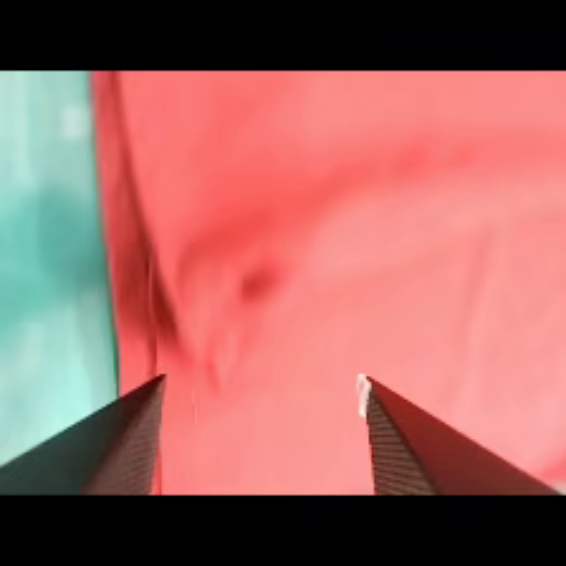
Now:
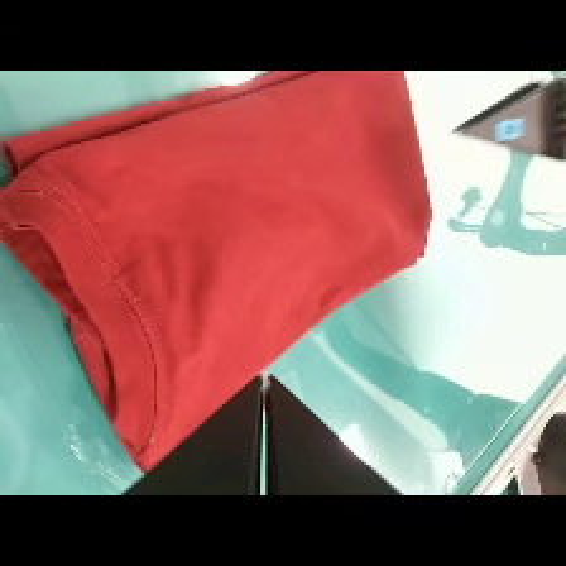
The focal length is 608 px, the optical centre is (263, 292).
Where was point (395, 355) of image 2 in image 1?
out of view
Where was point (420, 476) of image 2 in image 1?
out of view
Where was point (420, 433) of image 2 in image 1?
out of view
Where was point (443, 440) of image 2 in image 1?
out of view
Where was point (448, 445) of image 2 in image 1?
out of view
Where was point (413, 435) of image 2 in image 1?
out of view
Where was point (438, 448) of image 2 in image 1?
out of view
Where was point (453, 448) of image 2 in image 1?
out of view
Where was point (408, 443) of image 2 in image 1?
out of view
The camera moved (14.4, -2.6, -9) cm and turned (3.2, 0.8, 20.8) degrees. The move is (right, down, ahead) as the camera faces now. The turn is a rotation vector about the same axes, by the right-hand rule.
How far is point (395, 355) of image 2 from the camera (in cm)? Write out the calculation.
In image 1: out of view, so can't triangulate
Estimated depth ≈ 53.8 cm
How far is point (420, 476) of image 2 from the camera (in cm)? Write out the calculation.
In image 1: out of view, so can't triangulate
Estimated depth ≈ 59.0 cm
